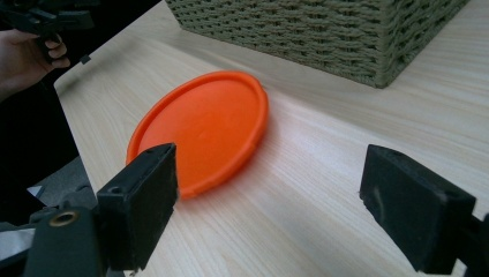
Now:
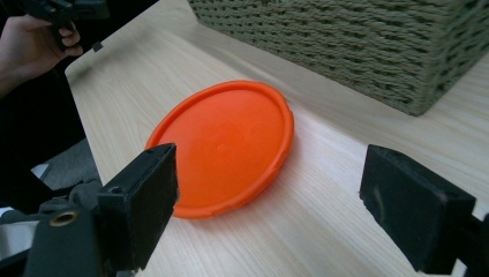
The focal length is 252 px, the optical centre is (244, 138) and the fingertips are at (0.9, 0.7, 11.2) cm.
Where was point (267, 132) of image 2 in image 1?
[245, 115]
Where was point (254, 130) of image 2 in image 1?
[233, 116]
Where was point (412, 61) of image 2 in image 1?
[369, 33]
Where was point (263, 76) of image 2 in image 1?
[241, 69]
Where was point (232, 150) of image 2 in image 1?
[213, 136]
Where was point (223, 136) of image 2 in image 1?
[204, 125]
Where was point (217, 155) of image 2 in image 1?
[199, 141]
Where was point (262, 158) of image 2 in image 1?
[240, 139]
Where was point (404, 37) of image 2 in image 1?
[358, 11]
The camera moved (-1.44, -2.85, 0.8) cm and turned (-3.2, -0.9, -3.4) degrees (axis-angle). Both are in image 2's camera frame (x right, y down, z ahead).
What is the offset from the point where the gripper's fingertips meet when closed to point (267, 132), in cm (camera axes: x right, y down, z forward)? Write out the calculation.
Same point in image 1: (245, 115)
Lens distortion: small
Corrected for the turn = (245, 115) rotated by (3.2, 0.9, 3.4) degrees = (251, 101)
Parallax in y = 101 - 132 = -31 px
Pixels from centre = 101 - 138 = -37 px
Depth = (focal length * move down - pixels from centre * move ahead) / parallax = (252 * (-2.85) - (-37) * 0.8) / (-31) = (-718.2 - (-29.6)) / (-31) = -688.6 / (-31) = 22.2 cm
Right of the camera = (x - centre x) * depth / focal length = (267 - 244) * 22.2 / 252 = 2.0 cm
Down from the camera = (y - centre y) * depth / focal length = (132 - 138) * 22.2 / 252 = -0.5 cm
Offset = (right, down, depth) - fingertips = (2.0, -0.5, 22.2) - (0.9, 0.7, 11.2) = (1.1, -1.2, 11.0) cm
Between the fingers? no
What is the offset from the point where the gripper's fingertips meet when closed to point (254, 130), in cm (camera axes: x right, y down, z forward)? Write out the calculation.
Same point in image 1: (233, 116)
Lens distortion: small
Corrected for the turn = (233, 116) rotated by (3.2, 0.9, 3.4) degrees = (239, 101)
Parallax in y = 101 - 130 = -29 px
Pixels from centre = 101 - 138 = -37 px
Depth = (focal length * move down - pixels from centre * move ahead) / parallax = (252 * (-2.85) - (-37) * 0.8) / (-29) = (-718.2 - (-29.6)) / (-29) = -688.6 / (-29) = 23.7 cm
Right of the camera = (x - centre x) * depth / focal length = (254 - 244) * 23.7 / 252 = 0.9 cm
Down from the camera = (y - centre y) * depth / focal length = (130 - 138) * 23.7 / 252 = -0.8 cm
Offset = (right, down, depth) - fingertips = (0.9, -0.8, 23.7) - (0.9, 0.7, 11.2) = (0.0, -1.5, 12.5) cm
Between the fingers? no
